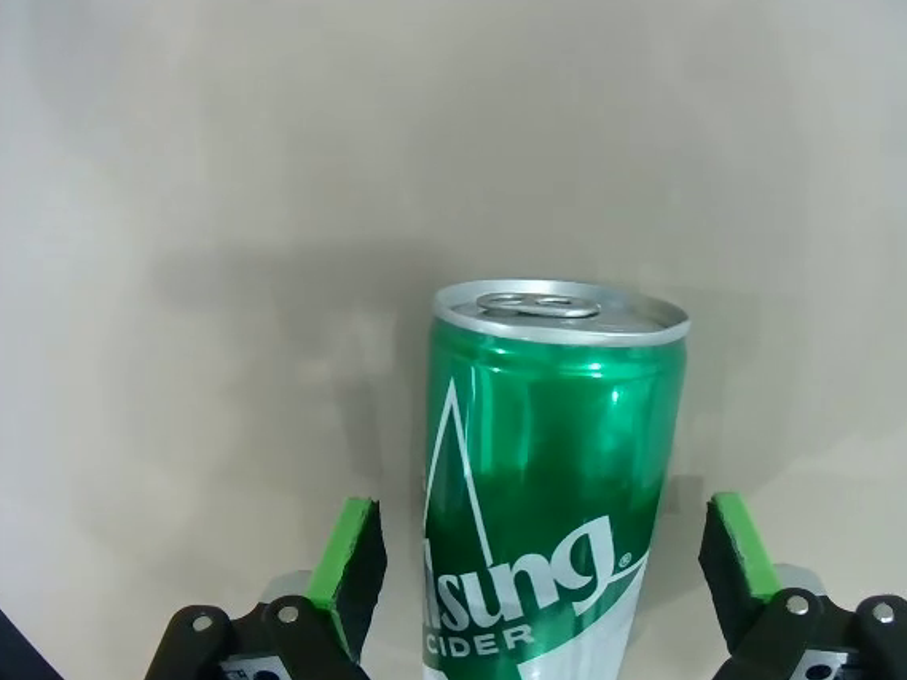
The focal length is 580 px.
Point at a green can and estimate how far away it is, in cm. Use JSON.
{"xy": [557, 375], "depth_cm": 9.9}
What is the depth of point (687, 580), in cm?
15.6
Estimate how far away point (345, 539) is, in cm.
11.5
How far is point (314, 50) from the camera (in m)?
0.13
